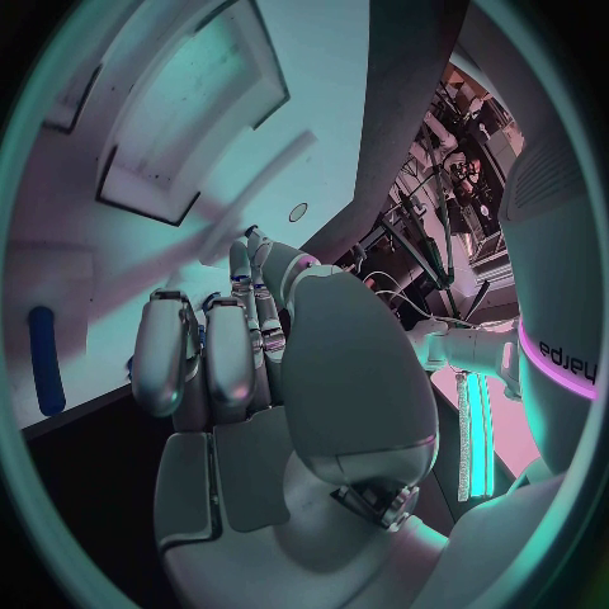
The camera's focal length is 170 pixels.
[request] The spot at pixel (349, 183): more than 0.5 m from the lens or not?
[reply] no
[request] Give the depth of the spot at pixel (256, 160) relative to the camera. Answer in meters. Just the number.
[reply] 0.087
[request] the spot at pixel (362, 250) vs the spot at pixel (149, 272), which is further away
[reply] spot at pixel (362, 250)
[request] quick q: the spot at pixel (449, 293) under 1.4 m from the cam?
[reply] yes
